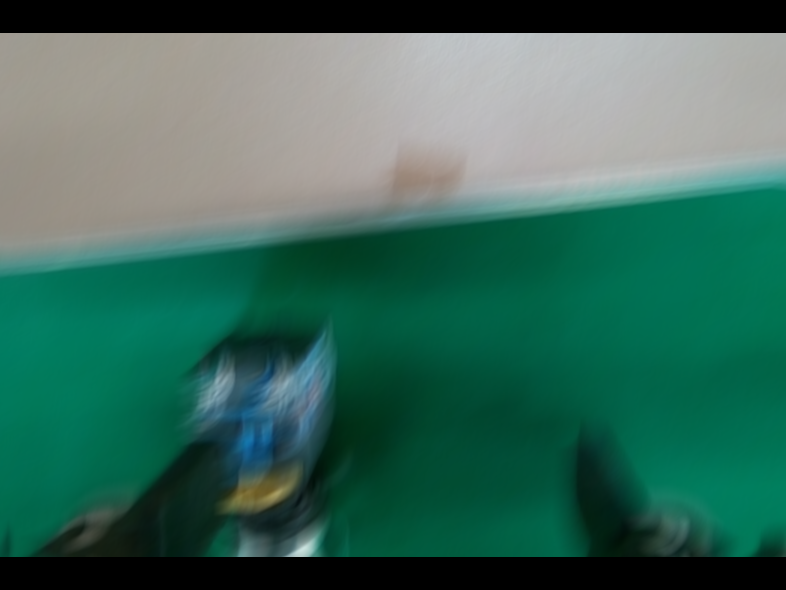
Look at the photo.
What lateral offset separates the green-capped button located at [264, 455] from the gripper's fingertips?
3.9 cm to the left.

